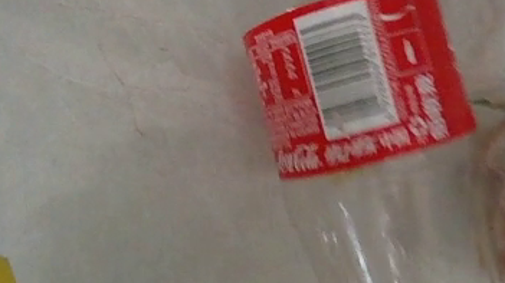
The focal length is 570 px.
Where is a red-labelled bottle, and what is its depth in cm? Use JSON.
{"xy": [370, 119], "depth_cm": 14.6}
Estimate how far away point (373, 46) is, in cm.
14.8
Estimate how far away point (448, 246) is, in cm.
21.1
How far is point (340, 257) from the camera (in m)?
0.201
